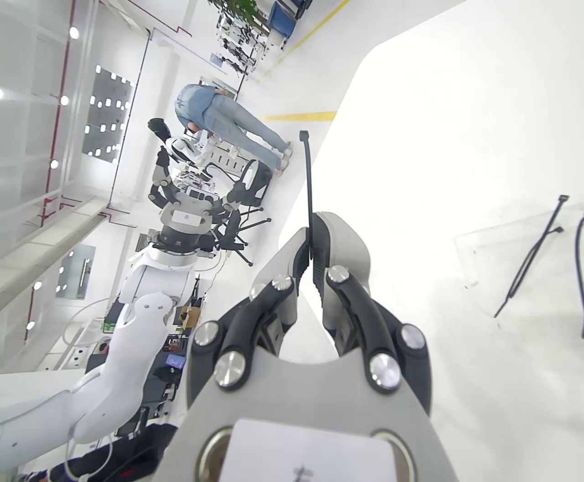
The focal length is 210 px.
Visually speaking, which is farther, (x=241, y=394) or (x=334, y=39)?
(x=334, y=39)

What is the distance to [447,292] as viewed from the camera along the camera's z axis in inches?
9.01

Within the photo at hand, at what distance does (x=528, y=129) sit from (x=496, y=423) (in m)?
0.279

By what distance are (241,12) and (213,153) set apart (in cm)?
338.6

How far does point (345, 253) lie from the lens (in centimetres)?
9.9

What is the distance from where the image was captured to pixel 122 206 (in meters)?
5.490

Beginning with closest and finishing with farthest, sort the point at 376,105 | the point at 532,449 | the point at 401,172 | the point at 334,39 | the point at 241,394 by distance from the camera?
the point at 241,394, the point at 532,449, the point at 401,172, the point at 376,105, the point at 334,39

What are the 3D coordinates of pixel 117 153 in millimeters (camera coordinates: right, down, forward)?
(-5082, -1915, 5392)

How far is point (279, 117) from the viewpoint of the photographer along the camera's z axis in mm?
3509

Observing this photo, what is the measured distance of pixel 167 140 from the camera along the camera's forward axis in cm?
237.2

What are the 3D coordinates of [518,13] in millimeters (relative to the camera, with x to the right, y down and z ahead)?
(259, -262, 248)

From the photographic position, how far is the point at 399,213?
30.9 cm

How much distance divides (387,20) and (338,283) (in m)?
2.460

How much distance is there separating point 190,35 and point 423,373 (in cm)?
765.3

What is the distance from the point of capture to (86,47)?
15.155ft

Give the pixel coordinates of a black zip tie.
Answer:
(308, 182)

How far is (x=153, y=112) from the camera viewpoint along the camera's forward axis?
215.75 inches

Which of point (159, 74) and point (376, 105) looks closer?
point (376, 105)
